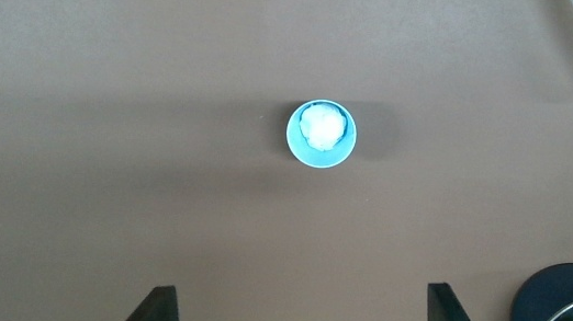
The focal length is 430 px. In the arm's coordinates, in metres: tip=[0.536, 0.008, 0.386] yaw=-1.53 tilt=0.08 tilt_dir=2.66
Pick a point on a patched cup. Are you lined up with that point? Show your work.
Patched cup: pixel (319, 135)
Going straight down, the gripper lands at: (332, 128)
Offset right in the picture: about -0.015 m
Offset up in the picture: about -0.009 m
Picture right, in the arm's axes = (cos(yaw), sin(yaw)) = (cos(-1.53), sin(-1.53)) = (0.041, -0.999)
Picture up, in the arm's axes = (-sin(yaw), cos(yaw)) = (0.999, 0.041)
Move = offset right * picture right + offset up * picture up = -0.015 * (0.041, -0.999) + (-0.009) * (0.999, 0.041) = (-0.010, 0.015) m
Target = tip + move = (0.536, 0.008) + (-0.010, 0.015) = (0.526, 0.023) m
Length of the move = sqrt((-0.010)^2 + 0.015^2) = 0.018 m
Lined up (within 0.02 m)? 0.018 < 0.02, so yes
